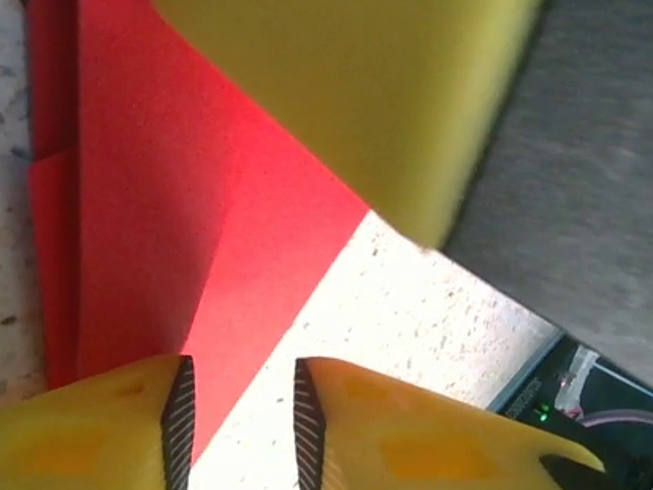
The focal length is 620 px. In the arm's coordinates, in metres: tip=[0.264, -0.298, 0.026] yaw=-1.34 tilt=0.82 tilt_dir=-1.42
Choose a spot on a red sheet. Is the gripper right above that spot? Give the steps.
Red sheet: pixel (210, 221)
Spot straight below the gripper: (185, 338)
Offset right in the image ≈ 0.006 m
Offset up in the image ≈ 0.020 m
Image right, in the arm's axes = (cos(yaw), sin(yaw)) = (cos(-1.34), sin(-1.34)) = (0.229, -0.973)
Image up, in the arm's axes = (-sin(yaw), cos(yaw)) = (0.973, 0.229)
Move = offset right * image right + offset up * image up = 0.006 * (0.229, -0.973) + 0.020 * (0.973, 0.229) = (0.021, -0.001) m
Goal = tip + move = (0.264, -0.298) + (0.021, -0.001) = (0.285, -0.299) m
Distance to move = sqrt(0.021^2 + (-0.001)^2) = 0.021 m
Lined up (within 0.02 m)? 0.021 >= 0.02, so no
